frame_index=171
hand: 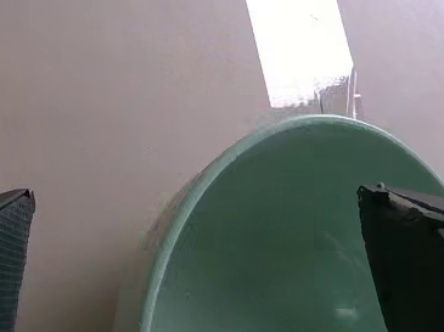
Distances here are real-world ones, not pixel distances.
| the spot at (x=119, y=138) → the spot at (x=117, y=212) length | 2.6cm |
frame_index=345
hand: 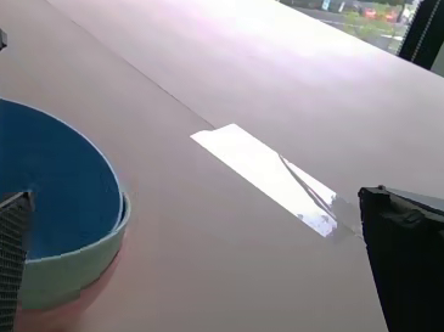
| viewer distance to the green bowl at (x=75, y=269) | 21.6cm |
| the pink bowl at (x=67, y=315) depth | 23.8cm |
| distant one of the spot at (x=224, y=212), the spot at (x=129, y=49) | The spot at (x=129, y=49) |
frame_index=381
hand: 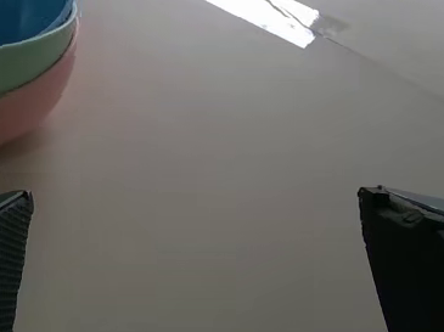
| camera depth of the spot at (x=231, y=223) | 25.2cm |
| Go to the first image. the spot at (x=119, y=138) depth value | 16.7cm |
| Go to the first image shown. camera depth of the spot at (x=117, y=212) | 16.0cm |
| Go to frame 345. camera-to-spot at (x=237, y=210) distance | 39.6cm |
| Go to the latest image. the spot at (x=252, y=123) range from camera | 30.9cm |
